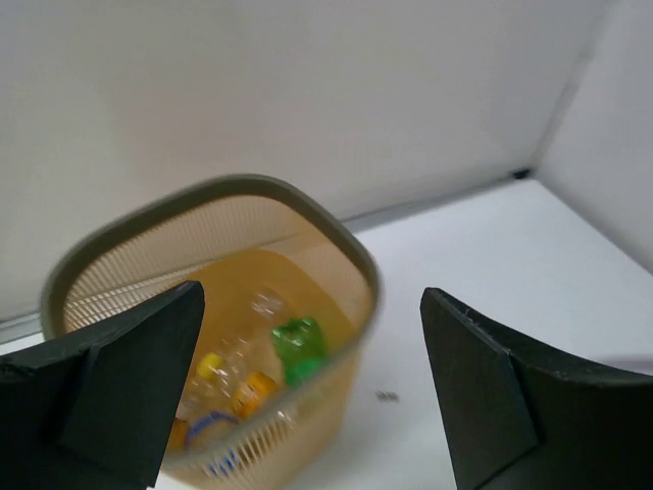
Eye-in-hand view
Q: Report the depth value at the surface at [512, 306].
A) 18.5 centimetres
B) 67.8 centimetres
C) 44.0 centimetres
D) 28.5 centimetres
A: B
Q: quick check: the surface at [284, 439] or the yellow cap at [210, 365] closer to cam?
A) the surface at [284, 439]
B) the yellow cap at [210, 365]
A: A
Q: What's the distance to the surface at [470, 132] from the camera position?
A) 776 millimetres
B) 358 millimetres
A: A
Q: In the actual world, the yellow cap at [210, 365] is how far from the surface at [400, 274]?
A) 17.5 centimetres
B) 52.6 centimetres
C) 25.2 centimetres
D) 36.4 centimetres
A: D
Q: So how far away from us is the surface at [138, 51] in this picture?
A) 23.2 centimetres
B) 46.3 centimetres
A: B
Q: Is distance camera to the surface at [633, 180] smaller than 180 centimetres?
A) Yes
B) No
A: A
